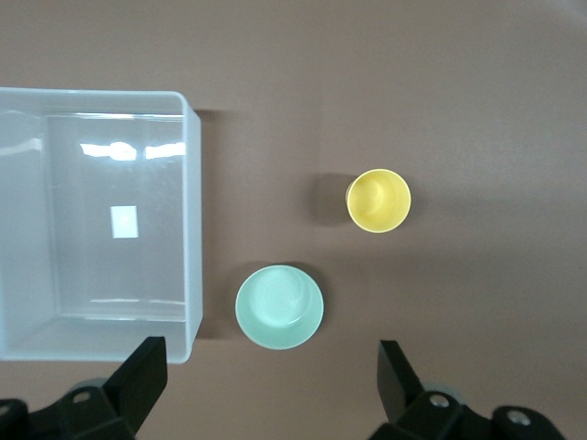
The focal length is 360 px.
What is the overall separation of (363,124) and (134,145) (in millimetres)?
321

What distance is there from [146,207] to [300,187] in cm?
22.2

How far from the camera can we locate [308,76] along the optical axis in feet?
1.617

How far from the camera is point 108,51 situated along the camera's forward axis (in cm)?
48.5

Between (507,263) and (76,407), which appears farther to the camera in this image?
(507,263)

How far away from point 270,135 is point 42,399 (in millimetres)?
534

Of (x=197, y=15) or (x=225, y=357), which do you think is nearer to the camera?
(x=197, y=15)

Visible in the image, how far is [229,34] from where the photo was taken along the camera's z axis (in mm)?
485

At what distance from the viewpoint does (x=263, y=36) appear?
1.593 feet

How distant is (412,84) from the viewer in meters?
0.496

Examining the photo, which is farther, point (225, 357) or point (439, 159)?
point (225, 357)

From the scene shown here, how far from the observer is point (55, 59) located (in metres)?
0.486

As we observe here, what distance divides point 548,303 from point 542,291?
0.068 ft

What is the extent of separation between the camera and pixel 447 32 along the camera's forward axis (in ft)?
1.599

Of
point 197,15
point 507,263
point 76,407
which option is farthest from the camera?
point 507,263

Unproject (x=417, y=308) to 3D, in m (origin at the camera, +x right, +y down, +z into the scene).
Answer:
(0.186, 0.133, 0.537)

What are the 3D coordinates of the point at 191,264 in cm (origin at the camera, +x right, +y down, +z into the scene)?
(-12.7, 5.5, 44.8)

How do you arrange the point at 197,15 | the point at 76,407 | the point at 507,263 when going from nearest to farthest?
the point at 76,407 < the point at 197,15 < the point at 507,263

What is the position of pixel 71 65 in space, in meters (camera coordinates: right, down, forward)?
(-0.300, -0.210, 0.487)

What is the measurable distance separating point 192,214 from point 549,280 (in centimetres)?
52.7

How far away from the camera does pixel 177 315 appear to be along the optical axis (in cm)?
53.6

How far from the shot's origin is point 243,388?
1.812 ft

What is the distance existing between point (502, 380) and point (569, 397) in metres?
0.114
